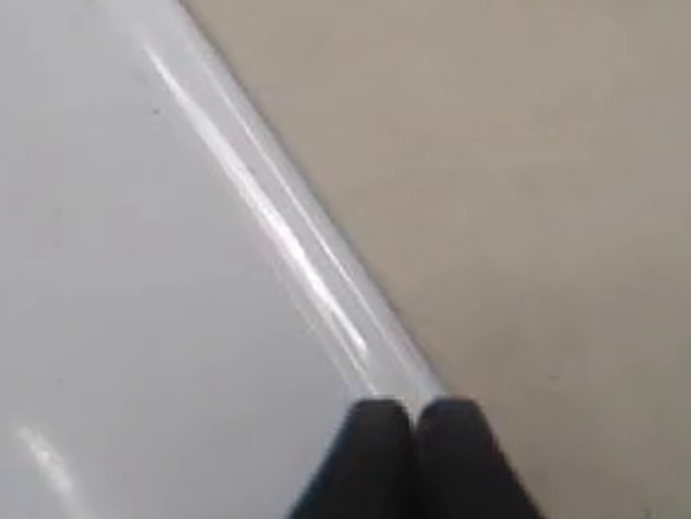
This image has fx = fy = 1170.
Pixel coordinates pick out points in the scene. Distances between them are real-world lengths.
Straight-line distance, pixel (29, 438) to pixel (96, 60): 11 centimeters.
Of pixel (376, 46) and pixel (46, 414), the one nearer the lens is pixel (46, 414).
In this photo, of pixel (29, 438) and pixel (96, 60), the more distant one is pixel (96, 60).
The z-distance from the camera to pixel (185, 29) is 33 centimeters.
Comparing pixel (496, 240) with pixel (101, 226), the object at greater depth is pixel (496, 240).
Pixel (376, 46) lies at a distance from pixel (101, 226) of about 12 centimeters.
